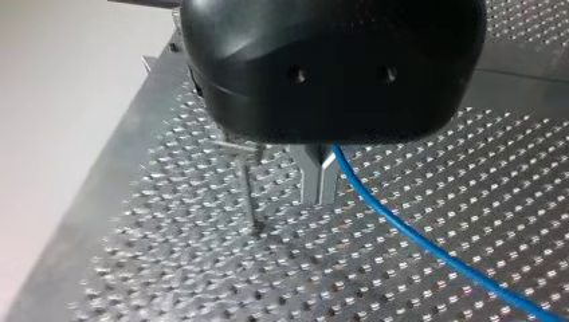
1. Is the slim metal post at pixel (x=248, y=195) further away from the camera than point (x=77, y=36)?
no
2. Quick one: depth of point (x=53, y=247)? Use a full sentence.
Measured from the camera, point (x=53, y=247) is 35.5 cm away.
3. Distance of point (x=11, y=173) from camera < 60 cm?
yes
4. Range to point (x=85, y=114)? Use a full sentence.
From where the picture was taken, point (x=85, y=114) is about 46.9 cm away.
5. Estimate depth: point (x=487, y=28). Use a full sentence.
Measured from the camera, point (x=487, y=28) is 52.9 cm away.
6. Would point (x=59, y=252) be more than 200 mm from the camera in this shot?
yes
